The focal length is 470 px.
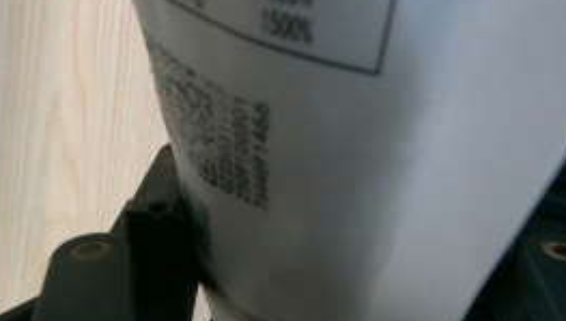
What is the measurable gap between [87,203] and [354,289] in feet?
0.699

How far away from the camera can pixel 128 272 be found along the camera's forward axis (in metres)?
0.067

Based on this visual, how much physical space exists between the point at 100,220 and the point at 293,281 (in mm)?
223

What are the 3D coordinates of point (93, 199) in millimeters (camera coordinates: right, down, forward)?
(-105, 21, 255)

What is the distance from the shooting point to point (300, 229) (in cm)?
6.5

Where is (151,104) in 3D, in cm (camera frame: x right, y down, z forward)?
(-8.5, -3.6, 29.9)

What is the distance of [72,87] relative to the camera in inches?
8.45

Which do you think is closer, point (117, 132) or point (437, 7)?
point (437, 7)

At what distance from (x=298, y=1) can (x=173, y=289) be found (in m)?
0.058

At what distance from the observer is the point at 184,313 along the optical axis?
0.085m

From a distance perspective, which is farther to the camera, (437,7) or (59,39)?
(59,39)

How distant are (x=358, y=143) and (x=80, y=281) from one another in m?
0.042

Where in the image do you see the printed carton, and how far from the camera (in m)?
[343, 100], 0.051 m

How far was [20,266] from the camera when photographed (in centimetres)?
20.7

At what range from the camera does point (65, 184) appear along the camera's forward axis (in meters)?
0.227

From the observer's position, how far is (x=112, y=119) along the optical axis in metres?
0.256

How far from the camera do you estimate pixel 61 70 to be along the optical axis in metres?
0.204
